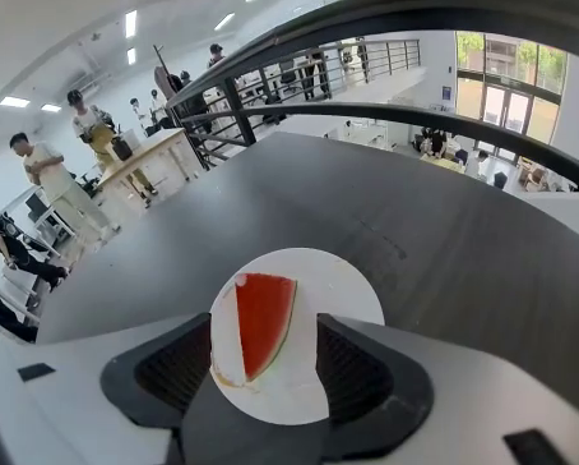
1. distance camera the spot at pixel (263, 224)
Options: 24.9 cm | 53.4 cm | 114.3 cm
24.9 cm
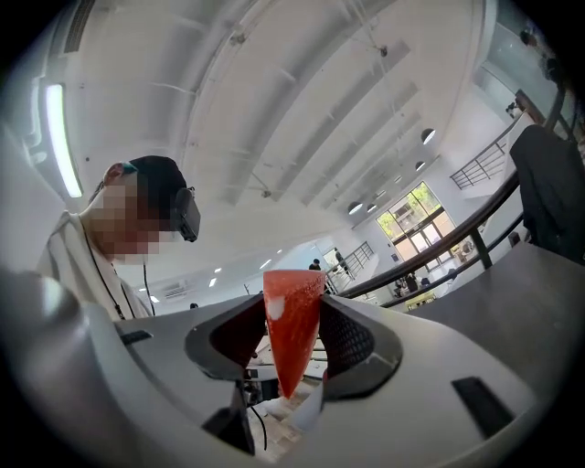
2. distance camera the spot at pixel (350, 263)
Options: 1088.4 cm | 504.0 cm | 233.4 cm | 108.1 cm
504.0 cm
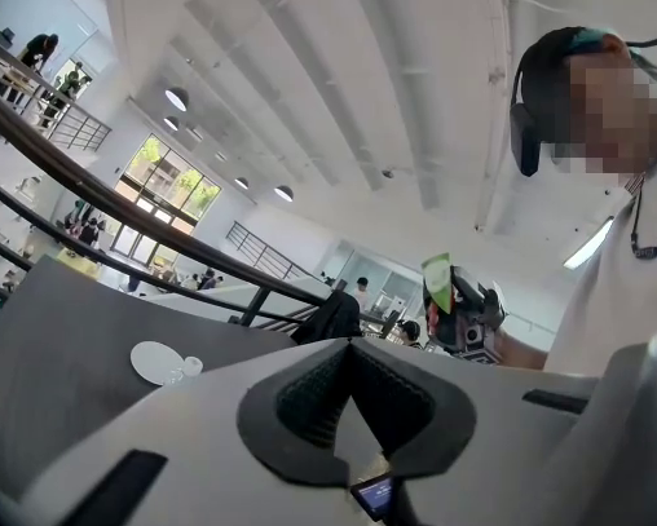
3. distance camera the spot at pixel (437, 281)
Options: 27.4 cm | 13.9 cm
27.4 cm
